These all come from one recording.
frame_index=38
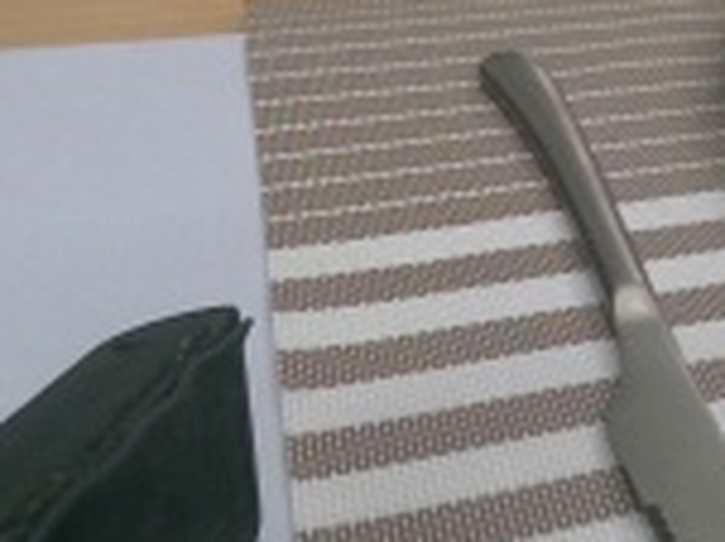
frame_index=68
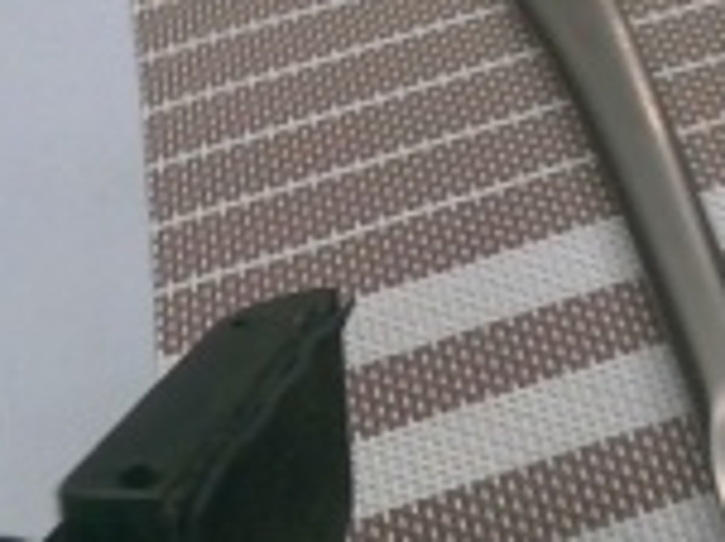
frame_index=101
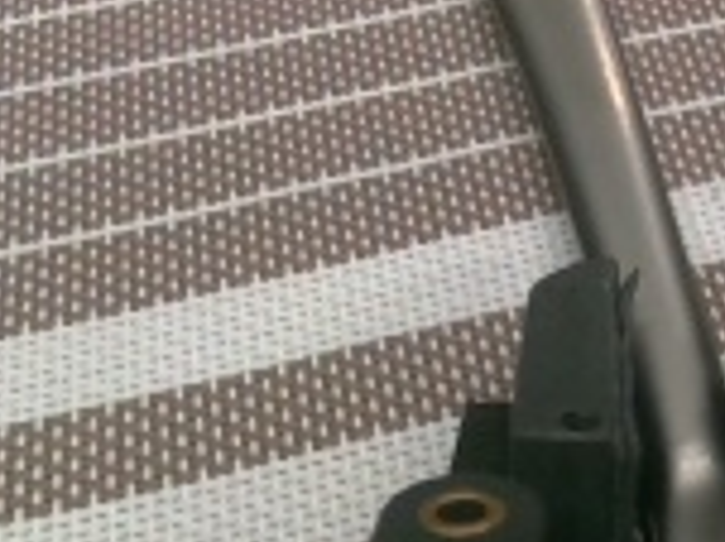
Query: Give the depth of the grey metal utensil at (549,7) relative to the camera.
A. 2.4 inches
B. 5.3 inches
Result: B.
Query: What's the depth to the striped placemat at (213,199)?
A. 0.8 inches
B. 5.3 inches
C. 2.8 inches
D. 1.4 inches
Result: B.
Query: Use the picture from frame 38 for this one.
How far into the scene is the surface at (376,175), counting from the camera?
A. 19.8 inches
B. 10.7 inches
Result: B.
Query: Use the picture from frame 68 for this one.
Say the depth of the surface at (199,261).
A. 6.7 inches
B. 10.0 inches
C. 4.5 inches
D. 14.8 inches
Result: A.
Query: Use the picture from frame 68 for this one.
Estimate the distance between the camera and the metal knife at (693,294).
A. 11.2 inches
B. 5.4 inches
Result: B.
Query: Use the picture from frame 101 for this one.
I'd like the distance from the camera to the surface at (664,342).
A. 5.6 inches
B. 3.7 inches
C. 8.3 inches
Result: B.
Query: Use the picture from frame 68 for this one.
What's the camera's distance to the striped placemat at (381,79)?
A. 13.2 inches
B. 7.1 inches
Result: B.
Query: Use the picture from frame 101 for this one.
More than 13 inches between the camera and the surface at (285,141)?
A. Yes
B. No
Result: B.
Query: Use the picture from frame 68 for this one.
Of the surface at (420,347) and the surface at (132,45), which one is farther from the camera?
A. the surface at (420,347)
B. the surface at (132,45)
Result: B.
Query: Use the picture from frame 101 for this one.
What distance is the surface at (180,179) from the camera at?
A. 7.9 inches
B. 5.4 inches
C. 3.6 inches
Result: B.
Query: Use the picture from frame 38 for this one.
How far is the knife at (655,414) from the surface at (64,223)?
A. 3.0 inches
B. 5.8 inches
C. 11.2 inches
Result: B.
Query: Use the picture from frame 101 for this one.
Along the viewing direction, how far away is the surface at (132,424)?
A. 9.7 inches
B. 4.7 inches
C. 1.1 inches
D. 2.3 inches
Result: B.
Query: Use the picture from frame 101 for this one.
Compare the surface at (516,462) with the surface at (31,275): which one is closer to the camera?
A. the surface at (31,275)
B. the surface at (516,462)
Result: B.
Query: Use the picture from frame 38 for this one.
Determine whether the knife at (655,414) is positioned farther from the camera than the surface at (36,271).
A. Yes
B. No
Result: B.
